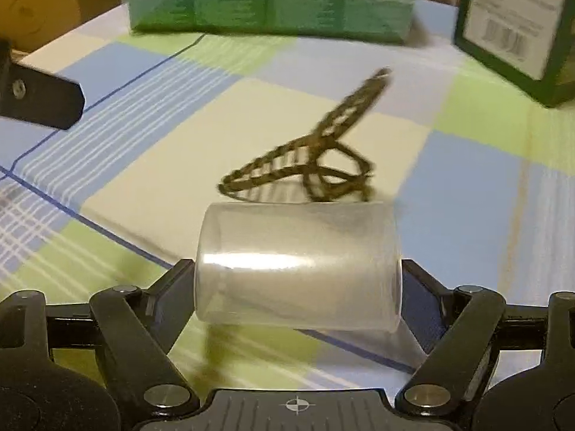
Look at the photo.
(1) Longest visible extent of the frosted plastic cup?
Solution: 63 millimeters
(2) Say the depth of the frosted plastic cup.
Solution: 132 millimeters
